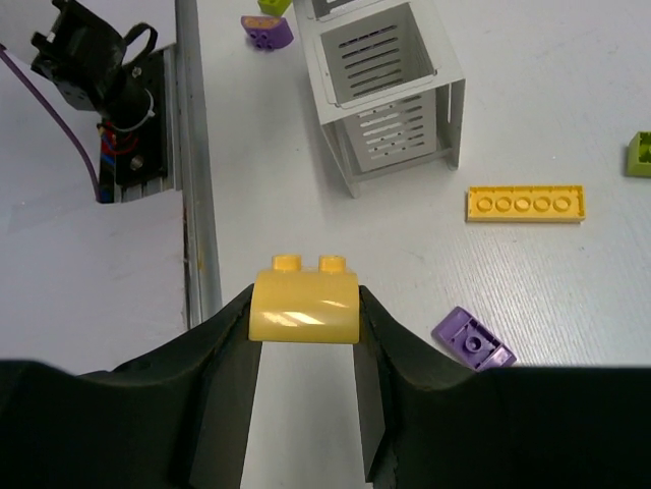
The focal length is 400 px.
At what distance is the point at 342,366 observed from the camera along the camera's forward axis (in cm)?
36.5

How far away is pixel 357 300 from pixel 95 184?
1.654 feet

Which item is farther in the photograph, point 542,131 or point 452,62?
point 542,131

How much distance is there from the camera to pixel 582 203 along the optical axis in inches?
13.34

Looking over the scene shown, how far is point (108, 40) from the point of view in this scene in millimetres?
421

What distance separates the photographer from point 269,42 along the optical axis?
1.641ft

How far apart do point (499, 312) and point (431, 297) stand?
2.30 inches

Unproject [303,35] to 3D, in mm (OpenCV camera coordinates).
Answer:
(-18, -177, 327)

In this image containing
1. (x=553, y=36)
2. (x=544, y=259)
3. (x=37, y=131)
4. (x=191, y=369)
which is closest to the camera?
(x=191, y=369)

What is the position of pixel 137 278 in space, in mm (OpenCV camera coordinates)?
(-216, 32, 456)

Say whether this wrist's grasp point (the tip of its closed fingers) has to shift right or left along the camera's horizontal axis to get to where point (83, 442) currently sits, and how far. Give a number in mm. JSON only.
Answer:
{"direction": "left", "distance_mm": 21}

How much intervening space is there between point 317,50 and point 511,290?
259mm

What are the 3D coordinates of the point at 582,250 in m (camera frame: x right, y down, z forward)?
(0.221, 0.000, 0.339)

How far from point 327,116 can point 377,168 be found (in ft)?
0.387

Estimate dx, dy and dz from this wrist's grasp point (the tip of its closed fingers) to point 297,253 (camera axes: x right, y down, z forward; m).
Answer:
(-0.023, -0.014, 0.264)

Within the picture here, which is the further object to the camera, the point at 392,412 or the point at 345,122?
the point at 345,122

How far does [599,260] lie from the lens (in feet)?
1.094

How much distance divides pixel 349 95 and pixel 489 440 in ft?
1.250

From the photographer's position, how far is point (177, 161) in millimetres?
496

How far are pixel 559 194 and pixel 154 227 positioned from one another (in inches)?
16.92

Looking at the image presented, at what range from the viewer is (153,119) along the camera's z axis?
0.514 meters

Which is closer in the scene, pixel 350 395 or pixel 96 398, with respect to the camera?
pixel 96 398

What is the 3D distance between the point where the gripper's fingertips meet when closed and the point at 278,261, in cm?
2.2

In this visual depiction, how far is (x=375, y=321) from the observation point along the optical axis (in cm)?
10.6

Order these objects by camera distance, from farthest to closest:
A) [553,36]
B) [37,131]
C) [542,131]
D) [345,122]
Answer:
1. [37,131]
2. [553,36]
3. [542,131]
4. [345,122]

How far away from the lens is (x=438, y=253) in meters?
0.373

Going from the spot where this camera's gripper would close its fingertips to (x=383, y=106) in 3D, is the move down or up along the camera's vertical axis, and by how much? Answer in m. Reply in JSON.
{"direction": "up", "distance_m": 0.128}
